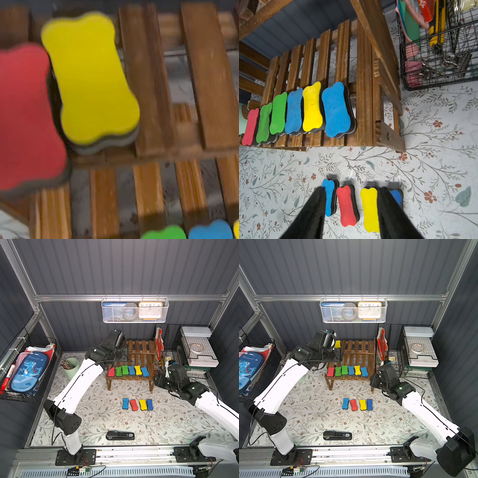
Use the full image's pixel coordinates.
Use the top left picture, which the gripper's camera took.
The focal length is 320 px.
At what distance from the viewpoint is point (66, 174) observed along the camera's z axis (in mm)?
157

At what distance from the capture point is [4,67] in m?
0.18

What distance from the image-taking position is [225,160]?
29.5cm

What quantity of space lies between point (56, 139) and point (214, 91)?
0.10m

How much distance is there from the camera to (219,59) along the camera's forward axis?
20.5 centimetres

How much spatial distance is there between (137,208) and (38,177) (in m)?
0.15

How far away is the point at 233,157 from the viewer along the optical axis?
295 mm

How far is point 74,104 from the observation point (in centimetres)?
16.5

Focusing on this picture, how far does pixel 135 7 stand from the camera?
22.6 cm

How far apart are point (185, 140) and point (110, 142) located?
0.05 metres

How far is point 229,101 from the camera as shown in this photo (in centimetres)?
19.1

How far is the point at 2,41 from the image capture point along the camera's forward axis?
21.2 centimetres

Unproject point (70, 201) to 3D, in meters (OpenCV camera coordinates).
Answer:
(-0.041, 0.069, 0.294)

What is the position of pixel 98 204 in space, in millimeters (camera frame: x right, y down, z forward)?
(-17, 71, 285)

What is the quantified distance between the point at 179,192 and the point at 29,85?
6.76 inches

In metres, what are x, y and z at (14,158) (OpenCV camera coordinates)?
(-0.045, 0.017, 0.154)
